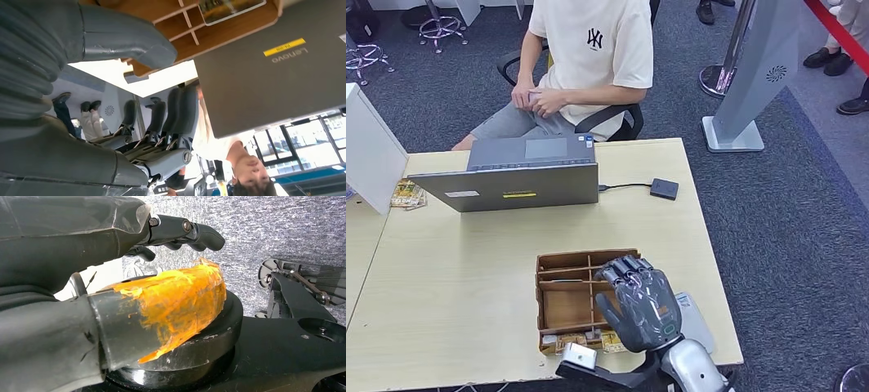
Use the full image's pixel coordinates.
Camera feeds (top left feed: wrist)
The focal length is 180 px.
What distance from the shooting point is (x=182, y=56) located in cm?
22.2

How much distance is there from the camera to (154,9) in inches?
7.45

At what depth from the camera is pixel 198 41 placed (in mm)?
222

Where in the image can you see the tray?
[244, 29]

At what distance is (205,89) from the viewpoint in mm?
358

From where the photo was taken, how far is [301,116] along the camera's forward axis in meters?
0.269
